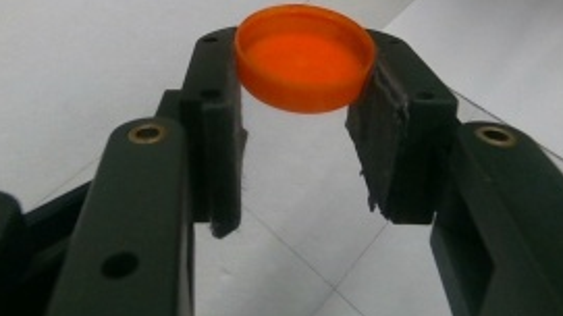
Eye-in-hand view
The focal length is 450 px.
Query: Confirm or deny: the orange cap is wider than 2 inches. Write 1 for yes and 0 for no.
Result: 0
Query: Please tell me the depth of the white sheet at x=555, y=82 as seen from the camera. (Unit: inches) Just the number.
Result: 7.7
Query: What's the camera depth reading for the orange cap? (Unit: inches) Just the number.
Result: 4.3
